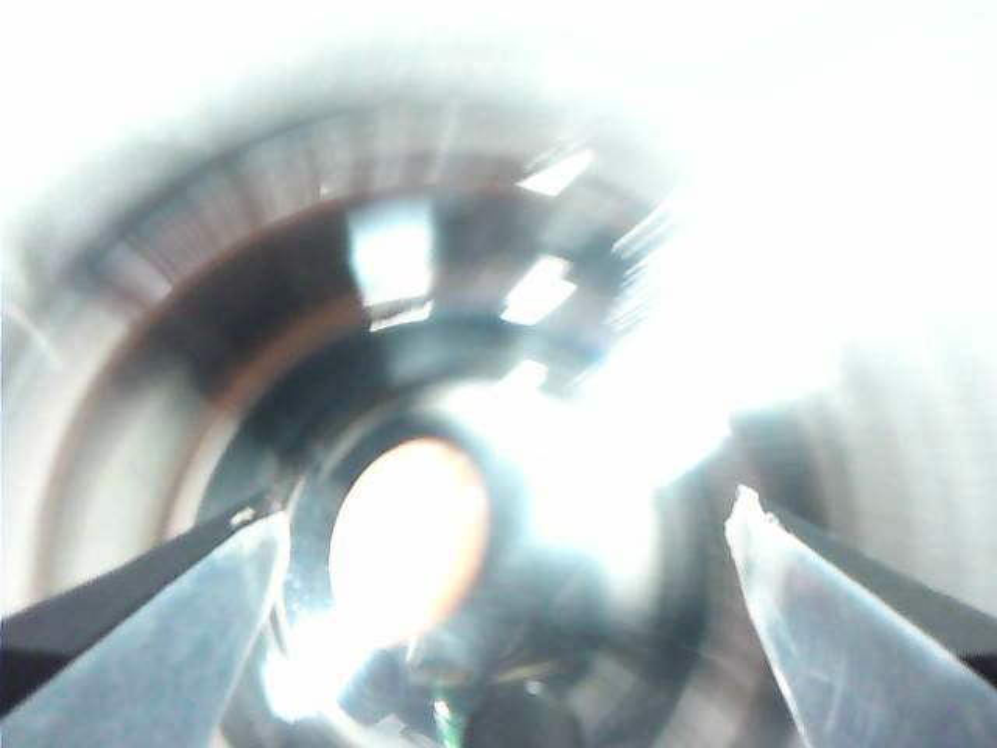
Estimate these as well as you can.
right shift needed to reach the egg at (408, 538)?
No

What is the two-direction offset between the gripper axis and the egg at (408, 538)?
Left 3.8 cm / down 8.0 cm

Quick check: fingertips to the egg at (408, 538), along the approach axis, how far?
10.6 cm

